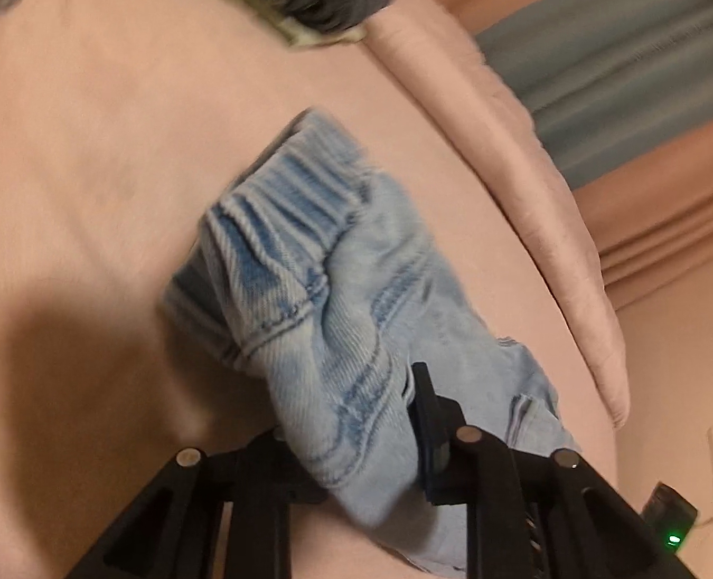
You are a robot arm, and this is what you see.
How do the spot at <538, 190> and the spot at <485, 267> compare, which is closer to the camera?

spot at <485, 267>

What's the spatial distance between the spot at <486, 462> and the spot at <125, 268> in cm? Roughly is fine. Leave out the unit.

14

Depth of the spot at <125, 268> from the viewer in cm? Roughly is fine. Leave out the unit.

11

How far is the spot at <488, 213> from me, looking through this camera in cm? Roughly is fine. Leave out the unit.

46

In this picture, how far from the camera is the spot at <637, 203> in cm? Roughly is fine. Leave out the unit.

98

